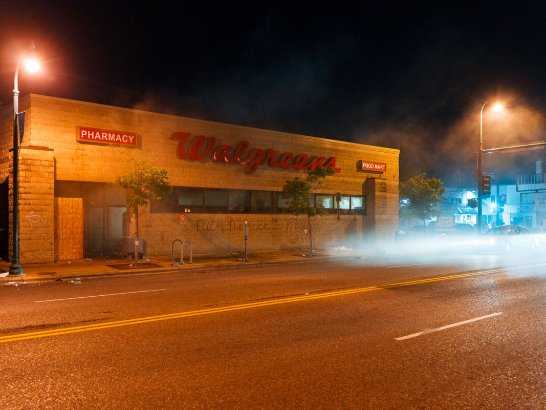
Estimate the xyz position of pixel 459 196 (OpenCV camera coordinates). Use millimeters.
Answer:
(27556, -1247, 62792)

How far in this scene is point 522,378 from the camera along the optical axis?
15.9 ft

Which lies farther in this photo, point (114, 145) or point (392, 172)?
point (392, 172)

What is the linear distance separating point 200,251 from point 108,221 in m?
4.63

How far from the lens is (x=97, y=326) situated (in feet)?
23.0

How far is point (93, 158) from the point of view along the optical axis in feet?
60.7

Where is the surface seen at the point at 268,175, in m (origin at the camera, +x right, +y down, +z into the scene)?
(-0.23, -1.65, 23.81)

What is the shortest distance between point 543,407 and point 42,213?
17443mm

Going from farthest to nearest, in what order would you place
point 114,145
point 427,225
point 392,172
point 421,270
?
point 427,225, point 392,172, point 114,145, point 421,270

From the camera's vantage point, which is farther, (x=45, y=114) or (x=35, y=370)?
(x=45, y=114)

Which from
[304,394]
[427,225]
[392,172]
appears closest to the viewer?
[304,394]

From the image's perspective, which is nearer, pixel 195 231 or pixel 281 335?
pixel 281 335

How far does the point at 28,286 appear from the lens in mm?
12068

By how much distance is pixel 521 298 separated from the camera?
31.7 feet

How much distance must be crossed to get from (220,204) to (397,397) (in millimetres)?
18380

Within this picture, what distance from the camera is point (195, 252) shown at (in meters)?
21.0

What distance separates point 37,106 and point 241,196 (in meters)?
10.3

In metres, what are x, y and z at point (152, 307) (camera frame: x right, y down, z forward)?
(-2.47, 2.09, 8.71)

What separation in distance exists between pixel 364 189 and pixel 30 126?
1968cm

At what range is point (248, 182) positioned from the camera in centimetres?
2300

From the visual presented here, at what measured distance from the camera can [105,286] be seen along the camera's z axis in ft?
38.8

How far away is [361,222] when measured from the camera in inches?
1115

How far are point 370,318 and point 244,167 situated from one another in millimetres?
16096
